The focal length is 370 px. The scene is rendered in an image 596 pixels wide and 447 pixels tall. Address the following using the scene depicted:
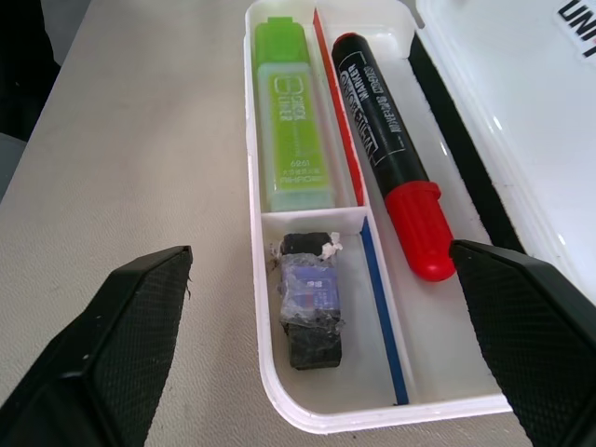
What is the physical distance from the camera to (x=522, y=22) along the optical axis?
151 mm

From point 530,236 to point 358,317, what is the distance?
7.1 centimetres

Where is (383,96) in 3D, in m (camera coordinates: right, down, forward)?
(0.041, -0.058, 0.166)

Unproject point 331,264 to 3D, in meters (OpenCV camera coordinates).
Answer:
(0.014, 0.014, 0.129)

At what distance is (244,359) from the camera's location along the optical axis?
12.6cm

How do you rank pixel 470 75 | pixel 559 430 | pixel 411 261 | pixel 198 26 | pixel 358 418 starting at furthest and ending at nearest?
1. pixel 198 26
2. pixel 470 75
3. pixel 411 261
4. pixel 358 418
5. pixel 559 430

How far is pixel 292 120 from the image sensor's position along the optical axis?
0.521ft

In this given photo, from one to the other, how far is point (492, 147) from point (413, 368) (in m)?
0.097

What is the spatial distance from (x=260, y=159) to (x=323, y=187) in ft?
0.102

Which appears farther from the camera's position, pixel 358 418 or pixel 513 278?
pixel 358 418

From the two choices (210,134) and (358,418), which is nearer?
(358,418)

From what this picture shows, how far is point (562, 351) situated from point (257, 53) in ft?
0.582

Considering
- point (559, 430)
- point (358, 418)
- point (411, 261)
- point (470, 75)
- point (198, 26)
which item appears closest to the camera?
point (559, 430)

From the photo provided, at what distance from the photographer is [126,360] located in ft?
0.207

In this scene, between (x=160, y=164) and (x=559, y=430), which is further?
(x=160, y=164)

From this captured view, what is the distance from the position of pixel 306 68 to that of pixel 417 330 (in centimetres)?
12.9

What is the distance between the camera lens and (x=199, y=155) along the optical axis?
0.178 metres

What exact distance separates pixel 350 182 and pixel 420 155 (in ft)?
0.138

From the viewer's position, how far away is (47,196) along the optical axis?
0.166m

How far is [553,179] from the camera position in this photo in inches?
5.21

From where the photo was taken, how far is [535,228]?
133 mm

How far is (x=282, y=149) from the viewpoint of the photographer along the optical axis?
0.150 meters

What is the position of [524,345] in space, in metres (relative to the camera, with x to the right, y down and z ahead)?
(0.043, 0.023, 0.068)
